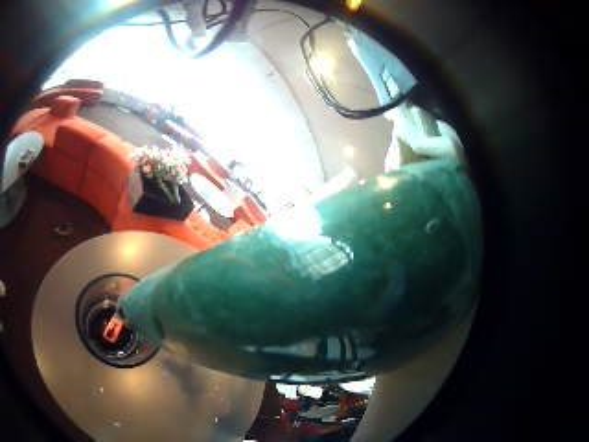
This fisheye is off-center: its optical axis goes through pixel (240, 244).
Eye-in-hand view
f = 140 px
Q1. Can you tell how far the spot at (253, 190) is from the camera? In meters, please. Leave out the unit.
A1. 5.059

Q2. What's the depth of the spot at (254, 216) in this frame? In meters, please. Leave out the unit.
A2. 3.643

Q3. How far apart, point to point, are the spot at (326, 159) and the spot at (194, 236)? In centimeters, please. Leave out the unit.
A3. 453.7

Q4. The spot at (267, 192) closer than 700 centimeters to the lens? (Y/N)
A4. Y

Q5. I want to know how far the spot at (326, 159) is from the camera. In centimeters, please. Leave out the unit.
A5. 327.4

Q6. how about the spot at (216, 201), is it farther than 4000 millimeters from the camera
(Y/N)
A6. N

